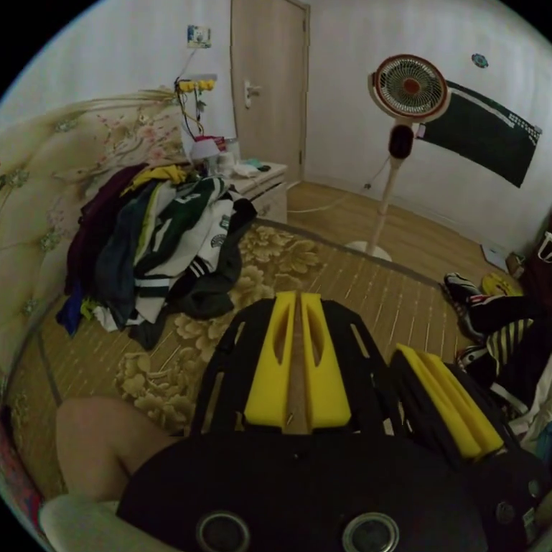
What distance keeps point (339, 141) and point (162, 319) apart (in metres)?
3.290

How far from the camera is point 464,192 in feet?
6.416

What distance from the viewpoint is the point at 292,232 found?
3.541 feet

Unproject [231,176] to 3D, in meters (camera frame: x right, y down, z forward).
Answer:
(-0.369, -0.806, 1.538)

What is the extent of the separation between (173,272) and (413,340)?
3.125 feet

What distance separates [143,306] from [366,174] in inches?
130.35

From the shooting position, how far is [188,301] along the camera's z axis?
2.245 ft

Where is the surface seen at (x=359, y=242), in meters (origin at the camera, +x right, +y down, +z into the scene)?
(0.881, -0.369, 2.027)

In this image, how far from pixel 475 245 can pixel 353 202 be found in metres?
2.056

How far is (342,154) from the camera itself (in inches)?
110.90

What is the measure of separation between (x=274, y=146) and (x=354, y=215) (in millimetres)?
1447

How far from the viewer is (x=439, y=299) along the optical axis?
73.2 cm

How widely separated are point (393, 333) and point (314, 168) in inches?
131.36

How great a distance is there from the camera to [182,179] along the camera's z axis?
910mm

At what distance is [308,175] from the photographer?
11.184ft

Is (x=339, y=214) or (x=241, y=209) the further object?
(x=339, y=214)

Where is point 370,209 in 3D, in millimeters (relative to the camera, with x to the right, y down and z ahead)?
(1341, -1001, 2695)

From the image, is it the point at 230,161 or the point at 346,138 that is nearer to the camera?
the point at 230,161

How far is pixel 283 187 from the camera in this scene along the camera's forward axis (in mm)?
1865

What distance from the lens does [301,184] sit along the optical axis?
132.84 inches

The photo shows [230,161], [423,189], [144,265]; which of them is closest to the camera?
[144,265]

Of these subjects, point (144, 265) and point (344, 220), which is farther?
point (344, 220)

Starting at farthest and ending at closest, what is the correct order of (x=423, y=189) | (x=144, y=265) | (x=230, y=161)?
(x=423, y=189) → (x=230, y=161) → (x=144, y=265)
